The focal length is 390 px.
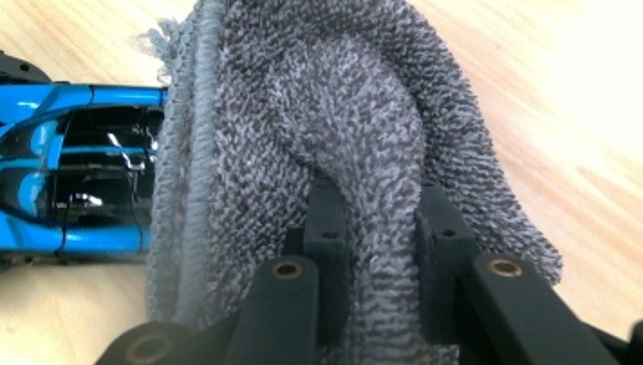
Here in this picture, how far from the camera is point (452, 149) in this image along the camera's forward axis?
0.095 metres

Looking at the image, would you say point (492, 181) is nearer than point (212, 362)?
No

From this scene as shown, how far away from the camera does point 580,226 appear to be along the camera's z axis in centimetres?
15.6

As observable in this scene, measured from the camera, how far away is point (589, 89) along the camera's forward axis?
175 mm

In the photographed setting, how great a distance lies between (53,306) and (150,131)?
76 millimetres

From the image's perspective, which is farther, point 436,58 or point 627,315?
point 627,315

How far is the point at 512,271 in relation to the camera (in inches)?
2.61

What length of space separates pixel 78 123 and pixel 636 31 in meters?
0.247

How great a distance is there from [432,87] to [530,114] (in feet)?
0.336

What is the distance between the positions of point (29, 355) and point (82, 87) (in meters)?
0.098

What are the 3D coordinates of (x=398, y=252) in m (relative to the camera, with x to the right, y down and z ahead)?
(0.015, 0.014, 0.076)

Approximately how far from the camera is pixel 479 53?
180mm

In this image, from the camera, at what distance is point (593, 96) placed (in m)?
0.174

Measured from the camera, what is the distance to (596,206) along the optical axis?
158 mm

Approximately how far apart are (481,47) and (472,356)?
0.514ft

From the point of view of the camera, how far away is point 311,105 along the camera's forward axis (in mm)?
87

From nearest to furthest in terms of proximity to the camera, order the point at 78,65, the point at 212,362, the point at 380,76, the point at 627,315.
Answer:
the point at 212,362
the point at 380,76
the point at 627,315
the point at 78,65

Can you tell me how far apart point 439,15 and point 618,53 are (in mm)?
87

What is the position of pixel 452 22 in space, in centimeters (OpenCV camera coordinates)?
(6.3, -7.7, 18.5)

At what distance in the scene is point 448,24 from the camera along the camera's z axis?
185 millimetres

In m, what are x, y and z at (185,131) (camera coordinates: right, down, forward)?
(-0.031, -0.012, 0.090)

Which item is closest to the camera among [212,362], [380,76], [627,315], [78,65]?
[212,362]

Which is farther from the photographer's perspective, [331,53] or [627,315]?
[627,315]
